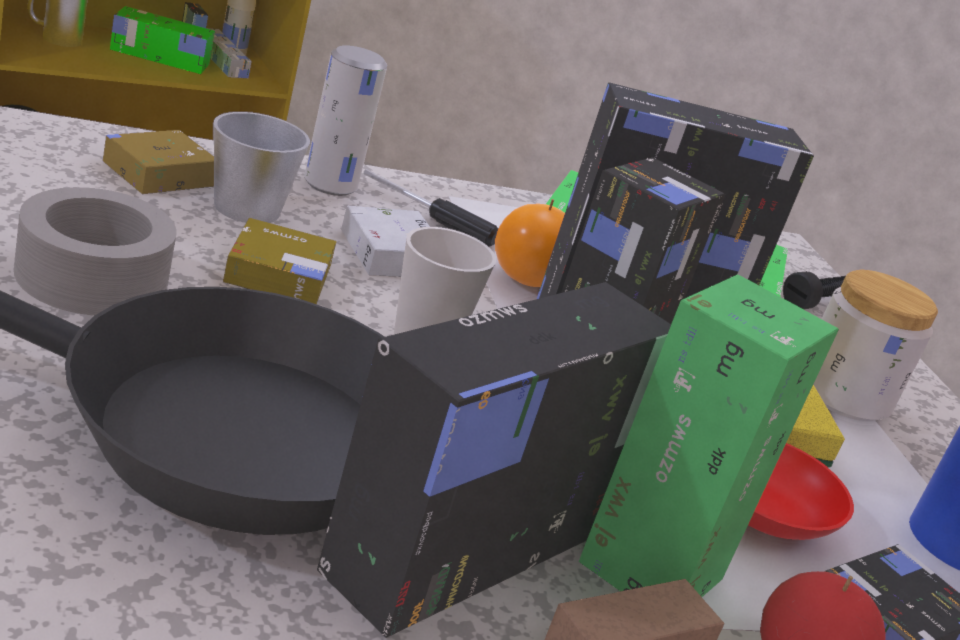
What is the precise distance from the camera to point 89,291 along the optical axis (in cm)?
87.4

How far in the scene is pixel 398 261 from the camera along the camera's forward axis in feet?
3.472

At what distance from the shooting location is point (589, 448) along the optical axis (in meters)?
0.737

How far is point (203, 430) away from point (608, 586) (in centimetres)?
27.7

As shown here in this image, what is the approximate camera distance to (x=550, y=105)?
3475 millimetres

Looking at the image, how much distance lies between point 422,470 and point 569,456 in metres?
0.122

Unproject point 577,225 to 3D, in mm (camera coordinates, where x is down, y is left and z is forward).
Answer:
(-74, -76, 960)

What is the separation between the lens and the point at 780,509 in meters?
0.896

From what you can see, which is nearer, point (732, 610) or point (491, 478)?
point (491, 478)

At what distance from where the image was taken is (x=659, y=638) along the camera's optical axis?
663mm

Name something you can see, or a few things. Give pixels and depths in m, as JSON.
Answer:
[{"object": "can", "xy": [345, 120], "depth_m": 1.141}, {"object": "box", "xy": [706, 436], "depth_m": 0.706}]

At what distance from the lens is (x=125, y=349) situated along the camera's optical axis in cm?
82.1

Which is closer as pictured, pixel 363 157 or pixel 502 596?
pixel 502 596

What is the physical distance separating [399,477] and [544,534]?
0.144 metres

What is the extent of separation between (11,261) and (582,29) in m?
2.635

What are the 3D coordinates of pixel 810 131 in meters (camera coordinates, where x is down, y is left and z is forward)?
(-0.499, -0.875, 3.262)

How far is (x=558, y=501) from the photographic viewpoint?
74.5 cm

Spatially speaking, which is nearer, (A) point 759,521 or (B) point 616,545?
(B) point 616,545
